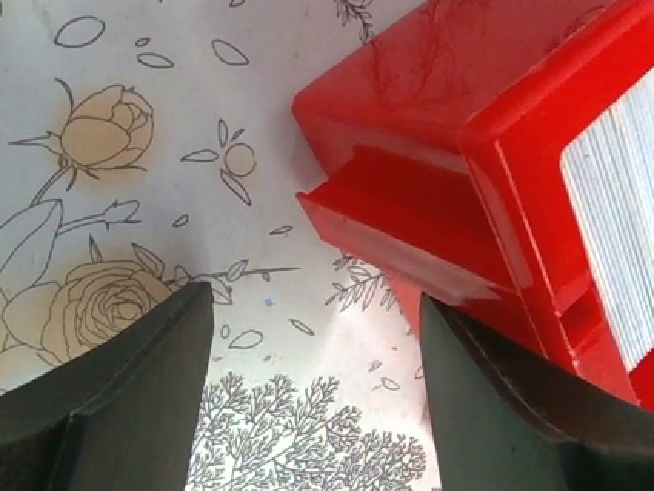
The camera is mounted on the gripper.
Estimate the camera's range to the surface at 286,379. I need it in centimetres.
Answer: The surface at 286,379 sits about 17 cm away.
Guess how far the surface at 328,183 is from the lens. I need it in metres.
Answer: 0.14 m from the camera.
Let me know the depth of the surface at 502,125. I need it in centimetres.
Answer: The depth is 8 cm.
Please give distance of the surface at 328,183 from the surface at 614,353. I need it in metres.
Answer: About 0.06 m apart.
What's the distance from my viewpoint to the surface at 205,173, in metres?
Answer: The depth is 0.14 m.
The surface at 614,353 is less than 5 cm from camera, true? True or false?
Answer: False.
